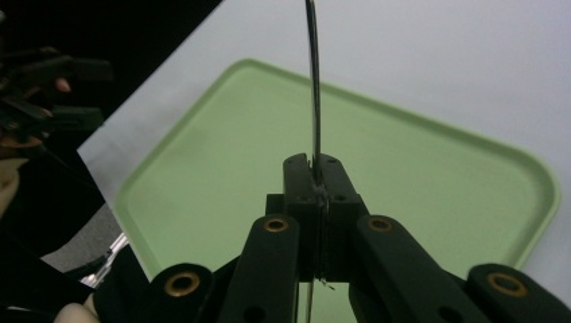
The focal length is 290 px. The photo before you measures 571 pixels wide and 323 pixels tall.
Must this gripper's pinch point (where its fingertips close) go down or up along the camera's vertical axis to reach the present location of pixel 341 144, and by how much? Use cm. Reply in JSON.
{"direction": "up", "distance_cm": 2.2}

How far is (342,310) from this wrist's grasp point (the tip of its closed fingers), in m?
0.146

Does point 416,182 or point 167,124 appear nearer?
point 416,182

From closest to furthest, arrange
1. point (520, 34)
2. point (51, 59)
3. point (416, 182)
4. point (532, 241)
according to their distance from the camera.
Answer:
point (532, 241) → point (416, 182) → point (520, 34) → point (51, 59)

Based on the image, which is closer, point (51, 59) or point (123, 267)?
point (51, 59)

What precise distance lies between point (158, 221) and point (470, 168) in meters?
0.319

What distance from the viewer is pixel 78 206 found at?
1.119m

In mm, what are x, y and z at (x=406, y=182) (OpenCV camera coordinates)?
(98, 17, 236)

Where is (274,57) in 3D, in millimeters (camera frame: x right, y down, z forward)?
(-15, -143, 401)

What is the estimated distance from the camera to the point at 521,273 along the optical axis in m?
0.057

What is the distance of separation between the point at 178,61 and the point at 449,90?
0.438 metres

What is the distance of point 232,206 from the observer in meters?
0.304

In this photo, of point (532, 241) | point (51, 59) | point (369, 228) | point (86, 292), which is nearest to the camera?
point (369, 228)

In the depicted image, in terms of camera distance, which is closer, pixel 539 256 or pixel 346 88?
pixel 539 256

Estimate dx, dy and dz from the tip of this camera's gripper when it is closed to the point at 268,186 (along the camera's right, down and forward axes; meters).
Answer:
(-0.025, 0.019, 0.183)

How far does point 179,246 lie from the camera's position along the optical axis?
1.007 ft

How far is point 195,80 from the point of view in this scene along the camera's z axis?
1.513 ft

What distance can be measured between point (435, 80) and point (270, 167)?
0.592 feet

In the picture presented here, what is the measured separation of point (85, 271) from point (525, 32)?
159.1 cm

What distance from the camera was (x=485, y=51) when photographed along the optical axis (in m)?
0.264

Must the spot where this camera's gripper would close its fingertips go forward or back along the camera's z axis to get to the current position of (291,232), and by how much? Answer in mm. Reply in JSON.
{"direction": "back", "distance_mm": 44}

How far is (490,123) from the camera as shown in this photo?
0.232 metres

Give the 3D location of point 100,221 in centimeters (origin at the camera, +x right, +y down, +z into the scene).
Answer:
(-97.8, 32.0, 154.1)

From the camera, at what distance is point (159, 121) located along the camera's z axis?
0.448 metres

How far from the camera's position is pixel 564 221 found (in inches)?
7.18

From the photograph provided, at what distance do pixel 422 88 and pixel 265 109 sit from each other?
0.171m

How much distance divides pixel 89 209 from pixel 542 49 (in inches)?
55.02
